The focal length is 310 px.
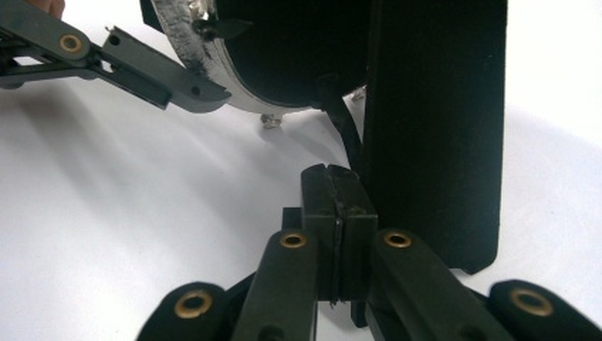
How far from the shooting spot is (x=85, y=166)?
6.37 inches

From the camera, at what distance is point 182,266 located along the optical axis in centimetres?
13.2

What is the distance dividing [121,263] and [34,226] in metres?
0.049

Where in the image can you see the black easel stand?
[433,128]

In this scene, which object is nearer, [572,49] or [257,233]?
[257,233]

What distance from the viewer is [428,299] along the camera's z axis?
0.051 metres

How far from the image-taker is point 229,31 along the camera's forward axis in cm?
10.5

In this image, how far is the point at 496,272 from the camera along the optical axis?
130 millimetres

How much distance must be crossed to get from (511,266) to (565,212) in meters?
0.044

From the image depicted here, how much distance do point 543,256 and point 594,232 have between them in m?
0.031

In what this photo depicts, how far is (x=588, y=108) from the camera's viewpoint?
0.185m

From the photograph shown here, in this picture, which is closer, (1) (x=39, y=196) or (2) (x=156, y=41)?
(1) (x=39, y=196)

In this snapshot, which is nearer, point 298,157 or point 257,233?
point 257,233

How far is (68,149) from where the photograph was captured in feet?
0.552

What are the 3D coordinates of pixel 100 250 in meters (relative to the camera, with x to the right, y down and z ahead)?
(-0.089, 0.036, 0.136)

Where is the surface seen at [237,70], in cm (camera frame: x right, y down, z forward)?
(-2.4, -3.8, 11.6)

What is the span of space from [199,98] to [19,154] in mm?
133

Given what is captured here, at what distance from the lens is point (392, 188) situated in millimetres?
87
